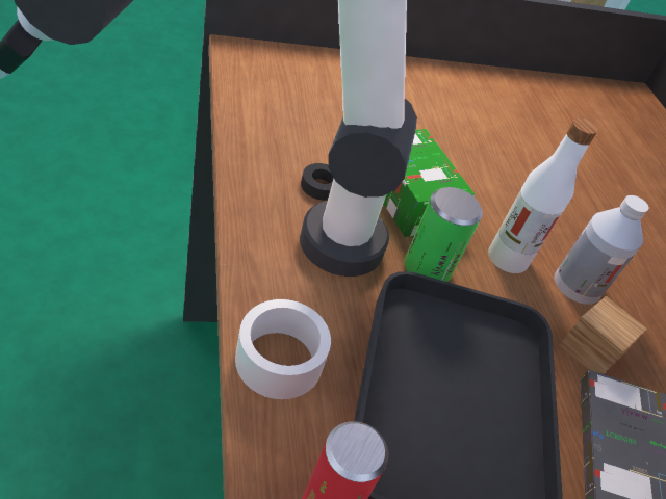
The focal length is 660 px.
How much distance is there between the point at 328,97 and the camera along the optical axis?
1125 mm

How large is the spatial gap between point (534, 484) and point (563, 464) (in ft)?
0.167

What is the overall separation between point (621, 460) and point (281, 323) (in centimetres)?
40.1

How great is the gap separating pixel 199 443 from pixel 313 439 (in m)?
0.959

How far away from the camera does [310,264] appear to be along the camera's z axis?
85.4 centimetres

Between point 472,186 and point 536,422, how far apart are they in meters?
0.408

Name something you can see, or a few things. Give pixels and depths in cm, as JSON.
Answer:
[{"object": "bottle", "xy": [541, 202], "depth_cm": 83.0}, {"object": "can", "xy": [443, 233], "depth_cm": 79.9}]

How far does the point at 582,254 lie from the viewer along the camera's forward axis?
869mm

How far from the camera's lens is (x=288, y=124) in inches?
41.32

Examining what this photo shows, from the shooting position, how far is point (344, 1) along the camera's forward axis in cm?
63.3

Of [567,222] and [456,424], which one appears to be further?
[567,222]

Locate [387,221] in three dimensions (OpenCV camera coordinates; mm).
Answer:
(77, -39, 940)

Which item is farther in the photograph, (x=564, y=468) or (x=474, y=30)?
(x=474, y=30)

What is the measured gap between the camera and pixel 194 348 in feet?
5.698

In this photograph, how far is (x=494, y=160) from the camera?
1.098 metres

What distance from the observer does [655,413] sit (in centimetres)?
77.6

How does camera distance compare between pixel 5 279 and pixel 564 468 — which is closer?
pixel 564 468

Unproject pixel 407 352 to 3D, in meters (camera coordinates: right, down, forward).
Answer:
(0.088, 0.122, 0.785)
